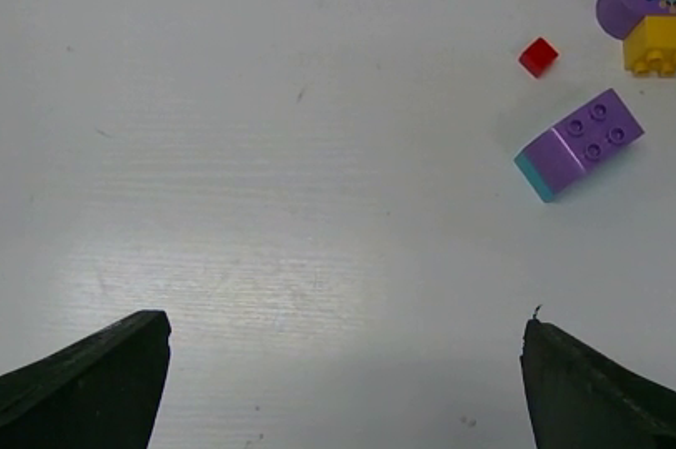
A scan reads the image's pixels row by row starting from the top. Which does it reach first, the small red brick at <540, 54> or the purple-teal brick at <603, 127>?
the small red brick
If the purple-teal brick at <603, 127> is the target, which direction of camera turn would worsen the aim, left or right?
left
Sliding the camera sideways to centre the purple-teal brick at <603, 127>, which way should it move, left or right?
right
